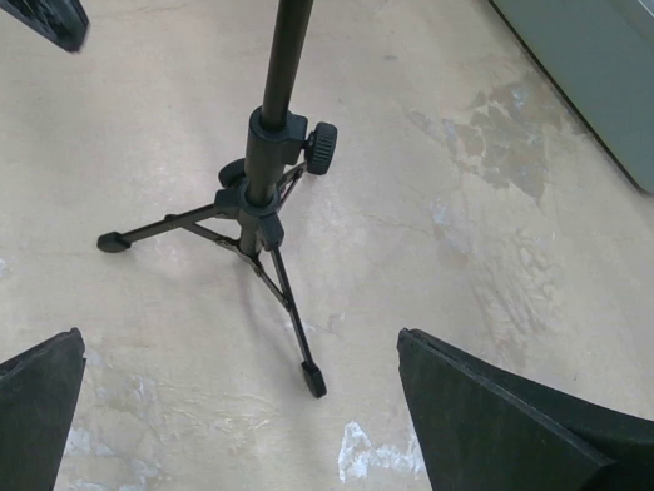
Q1. Give the along-axis distance from the fingertip plane to the stand at (271, 157). Give it in cm. Round it.
A1. Still 10cm.

Q2. Right or left: which way to slide the gripper toward the stand at (271, 157)?
A2. Should be right.

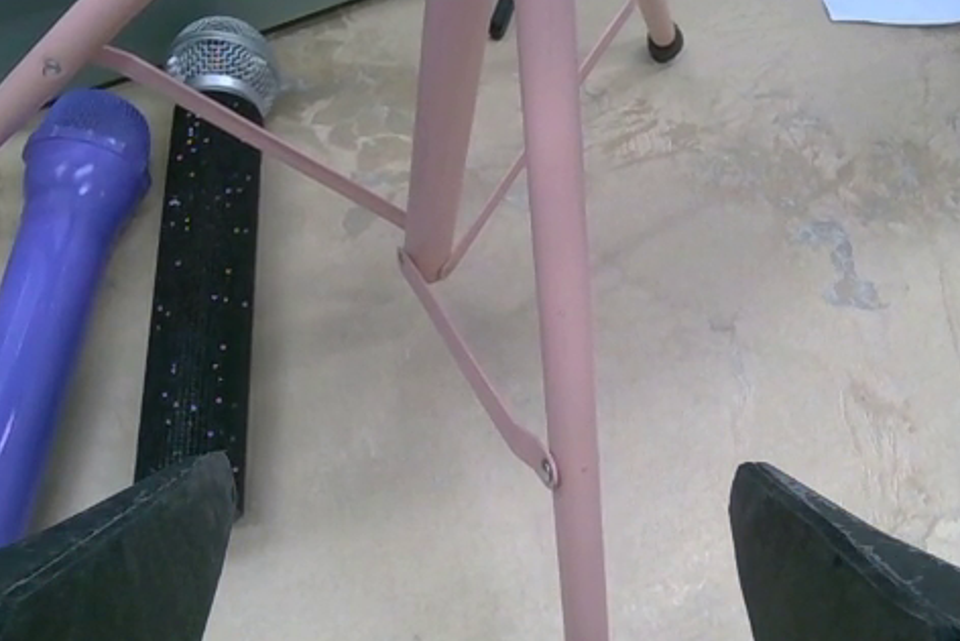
Q3. Give the along-axis distance from the fingertip plane to the black silver-headed microphone at (206, 277). Give it in cm. Round it.
A3. Still 17cm.

Q4. Right or left: which way to slide the gripper toward the black silver-headed microphone at (206, 277)?
A4. Should be left.

